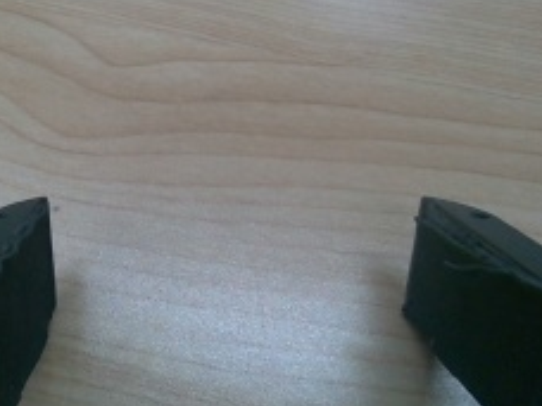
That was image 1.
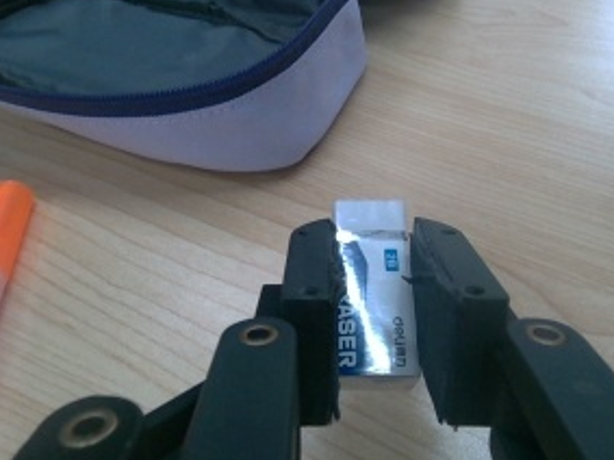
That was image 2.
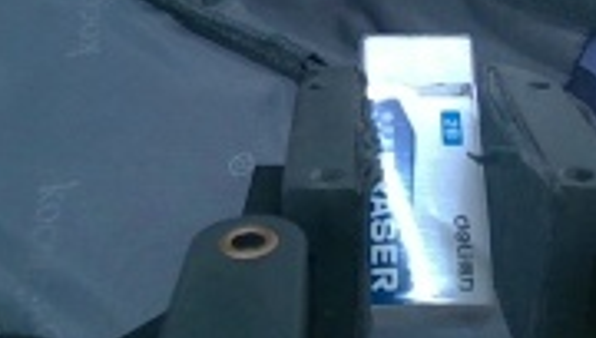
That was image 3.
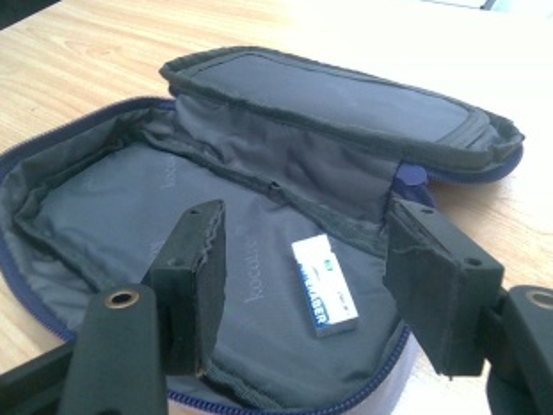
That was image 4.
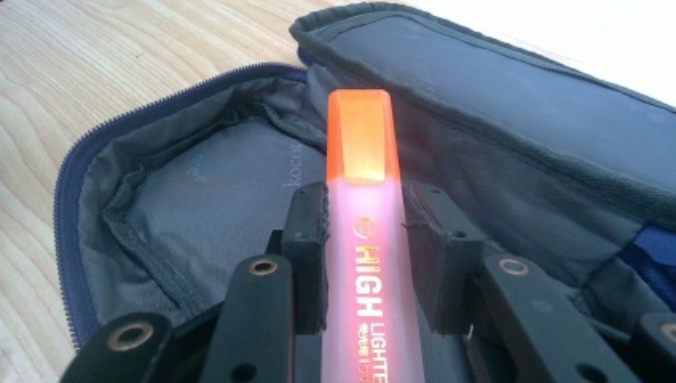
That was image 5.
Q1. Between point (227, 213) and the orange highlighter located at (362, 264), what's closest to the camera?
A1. the orange highlighter located at (362, 264)

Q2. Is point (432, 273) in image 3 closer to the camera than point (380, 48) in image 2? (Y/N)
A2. Y

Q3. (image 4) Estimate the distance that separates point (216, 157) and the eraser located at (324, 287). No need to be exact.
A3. roughly 114 millimetres

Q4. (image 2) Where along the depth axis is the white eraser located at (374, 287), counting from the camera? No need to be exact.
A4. roughly 96 millimetres

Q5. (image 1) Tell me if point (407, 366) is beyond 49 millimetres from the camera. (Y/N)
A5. Y

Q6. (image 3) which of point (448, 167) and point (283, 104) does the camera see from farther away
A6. point (283, 104)

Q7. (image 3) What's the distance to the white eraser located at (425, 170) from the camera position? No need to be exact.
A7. roughly 97 millimetres

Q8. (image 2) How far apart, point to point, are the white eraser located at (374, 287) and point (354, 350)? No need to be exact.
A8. roughly 14 millimetres

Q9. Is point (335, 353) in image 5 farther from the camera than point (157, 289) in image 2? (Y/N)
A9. N

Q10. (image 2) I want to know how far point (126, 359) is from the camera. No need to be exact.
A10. roughly 146 millimetres

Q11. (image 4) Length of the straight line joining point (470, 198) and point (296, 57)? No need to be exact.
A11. roughly 167 millimetres

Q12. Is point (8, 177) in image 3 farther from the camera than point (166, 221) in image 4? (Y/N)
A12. N

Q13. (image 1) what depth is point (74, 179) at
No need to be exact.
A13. roughly 114 millimetres

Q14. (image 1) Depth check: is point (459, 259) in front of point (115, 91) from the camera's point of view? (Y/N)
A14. Y

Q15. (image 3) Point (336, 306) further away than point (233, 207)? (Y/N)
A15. N

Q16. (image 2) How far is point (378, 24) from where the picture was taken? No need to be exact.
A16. roughly 241 millimetres

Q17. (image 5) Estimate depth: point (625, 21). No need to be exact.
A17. roughly 226 millimetres

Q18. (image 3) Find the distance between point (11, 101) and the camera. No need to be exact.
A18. roughly 192 millimetres

